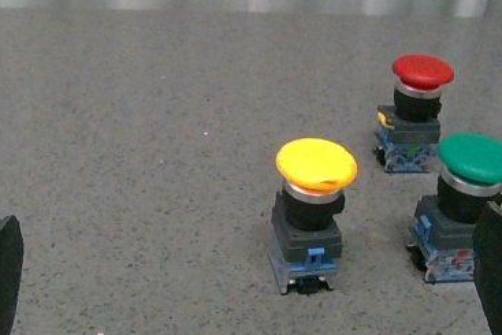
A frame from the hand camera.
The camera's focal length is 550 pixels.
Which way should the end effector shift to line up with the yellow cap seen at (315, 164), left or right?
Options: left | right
right
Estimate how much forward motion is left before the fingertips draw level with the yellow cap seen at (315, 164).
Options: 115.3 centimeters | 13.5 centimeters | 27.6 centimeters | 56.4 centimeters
13.5 centimeters
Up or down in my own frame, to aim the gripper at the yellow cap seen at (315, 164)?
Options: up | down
down
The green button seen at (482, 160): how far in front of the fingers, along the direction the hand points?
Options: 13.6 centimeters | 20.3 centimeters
13.6 centimeters
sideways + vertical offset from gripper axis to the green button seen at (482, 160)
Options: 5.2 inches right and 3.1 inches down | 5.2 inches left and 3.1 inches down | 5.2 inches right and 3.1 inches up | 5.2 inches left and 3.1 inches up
5.2 inches right and 3.1 inches down
